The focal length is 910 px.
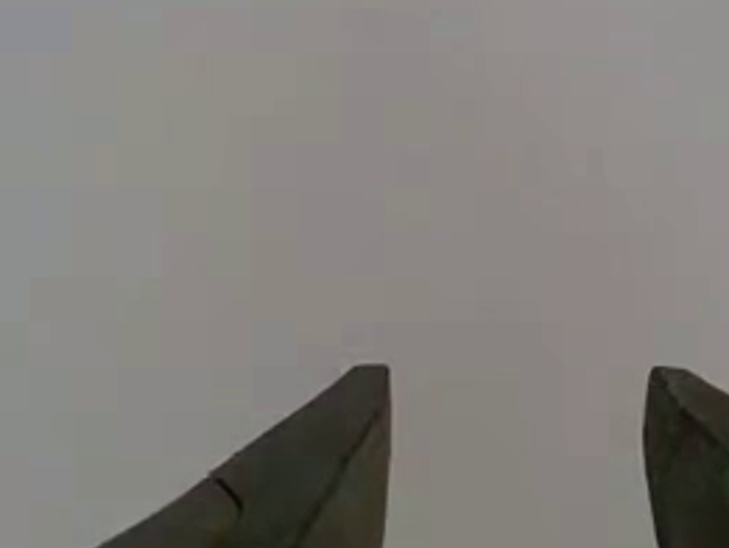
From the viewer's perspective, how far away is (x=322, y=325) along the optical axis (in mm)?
213

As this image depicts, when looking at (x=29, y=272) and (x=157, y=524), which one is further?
(x=29, y=272)

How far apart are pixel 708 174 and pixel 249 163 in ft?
0.380

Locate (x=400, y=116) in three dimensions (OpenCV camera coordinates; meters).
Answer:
(0.009, -0.039, 0.221)

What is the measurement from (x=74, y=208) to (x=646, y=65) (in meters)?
0.145

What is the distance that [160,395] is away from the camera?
20.8cm

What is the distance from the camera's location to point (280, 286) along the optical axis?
0.213 meters

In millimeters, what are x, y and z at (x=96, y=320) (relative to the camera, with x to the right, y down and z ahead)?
(-60, 10, 208)

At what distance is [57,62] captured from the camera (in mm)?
215

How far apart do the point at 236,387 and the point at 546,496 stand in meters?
0.077

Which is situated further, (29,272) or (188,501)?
(29,272)

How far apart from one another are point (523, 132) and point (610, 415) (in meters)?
0.073

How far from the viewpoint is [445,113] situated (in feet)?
0.728

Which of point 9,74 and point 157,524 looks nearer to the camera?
point 157,524

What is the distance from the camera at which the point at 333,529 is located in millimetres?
76

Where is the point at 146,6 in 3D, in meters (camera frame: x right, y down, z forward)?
(-0.051, -0.064, 0.218)

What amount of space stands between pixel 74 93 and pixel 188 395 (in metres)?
0.075

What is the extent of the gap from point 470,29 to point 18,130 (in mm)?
110

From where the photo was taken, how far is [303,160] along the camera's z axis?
8.55 inches

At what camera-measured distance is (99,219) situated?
211 mm

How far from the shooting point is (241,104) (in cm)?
21.7
